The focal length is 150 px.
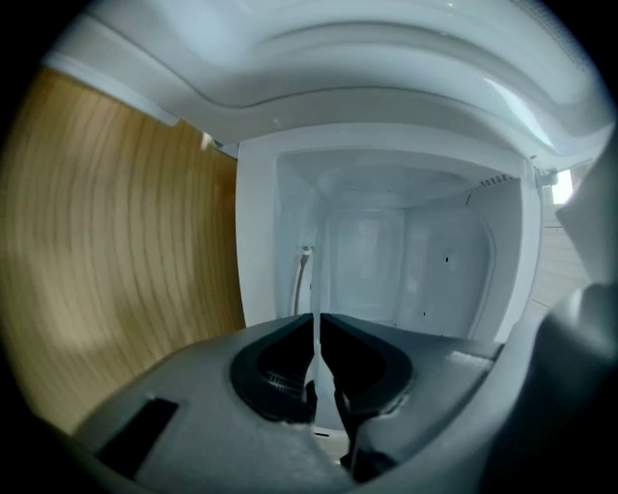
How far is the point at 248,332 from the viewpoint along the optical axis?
7.1 centimetres

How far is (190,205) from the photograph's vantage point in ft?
0.24

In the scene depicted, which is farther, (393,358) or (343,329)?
(343,329)

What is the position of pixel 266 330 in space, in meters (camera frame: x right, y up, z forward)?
(-0.025, -0.049, 0.075)

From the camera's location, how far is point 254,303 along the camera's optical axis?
95 millimetres

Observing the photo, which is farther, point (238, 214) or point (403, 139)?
point (238, 214)

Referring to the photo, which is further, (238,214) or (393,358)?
(238,214)

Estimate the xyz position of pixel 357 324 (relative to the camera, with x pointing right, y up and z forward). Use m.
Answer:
(0.028, -0.047, 0.078)

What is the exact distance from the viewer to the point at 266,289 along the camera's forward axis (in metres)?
0.09

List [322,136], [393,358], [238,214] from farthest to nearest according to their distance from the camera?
[238,214] → [322,136] → [393,358]

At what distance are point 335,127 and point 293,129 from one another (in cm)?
2.3

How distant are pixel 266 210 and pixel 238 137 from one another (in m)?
0.04

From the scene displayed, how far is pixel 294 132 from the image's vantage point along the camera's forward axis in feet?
0.22

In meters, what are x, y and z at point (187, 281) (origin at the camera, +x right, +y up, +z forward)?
(-0.077, -0.022, 0.074)

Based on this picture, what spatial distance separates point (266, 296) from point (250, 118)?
0.332 ft

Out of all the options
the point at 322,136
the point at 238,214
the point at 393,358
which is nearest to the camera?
the point at 393,358

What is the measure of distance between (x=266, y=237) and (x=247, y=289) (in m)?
0.04

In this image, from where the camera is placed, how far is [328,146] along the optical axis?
0.07 metres

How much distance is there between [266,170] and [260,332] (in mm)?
95

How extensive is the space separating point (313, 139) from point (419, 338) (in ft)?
0.38

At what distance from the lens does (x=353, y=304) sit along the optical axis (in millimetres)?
239

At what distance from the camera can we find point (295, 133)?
6.6 centimetres

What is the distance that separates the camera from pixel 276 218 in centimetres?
8.5
